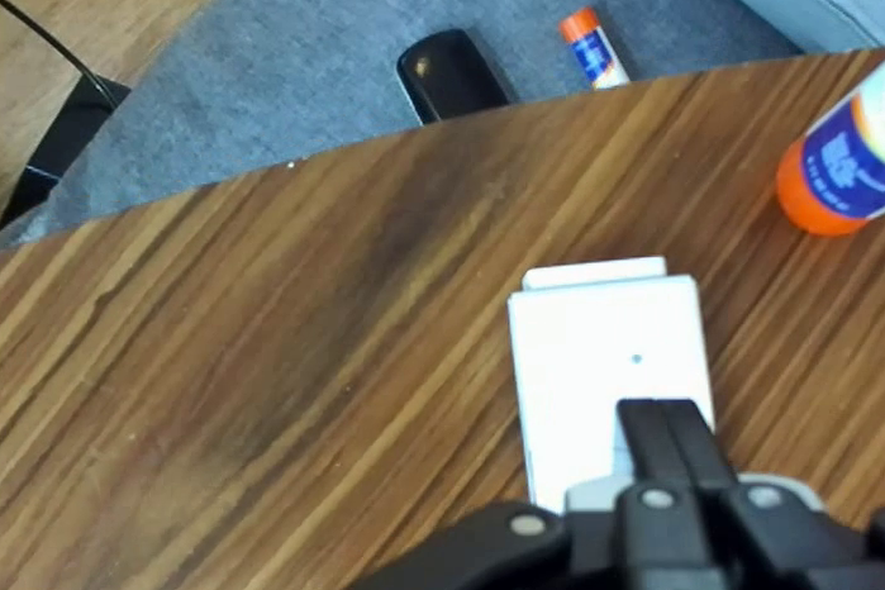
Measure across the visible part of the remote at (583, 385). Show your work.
Actual size: about 4.4 cm
Edges: (517, 394), (708, 370)
Size in the image = sqrt((708 - 517)^2 + (394 - 370)^2) = 193 px
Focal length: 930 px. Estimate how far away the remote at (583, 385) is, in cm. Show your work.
Distance = focal length * actual size / size in the image = 930 * 4.4 / 193 = 21.2 cm
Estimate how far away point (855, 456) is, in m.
0.23
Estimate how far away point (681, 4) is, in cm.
73.7
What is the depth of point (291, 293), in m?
0.22
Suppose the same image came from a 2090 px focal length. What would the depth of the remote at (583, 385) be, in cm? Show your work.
Distance = focal length * actual size / size in the image = 2090 * 4.4 / 193 = 47.6 cm
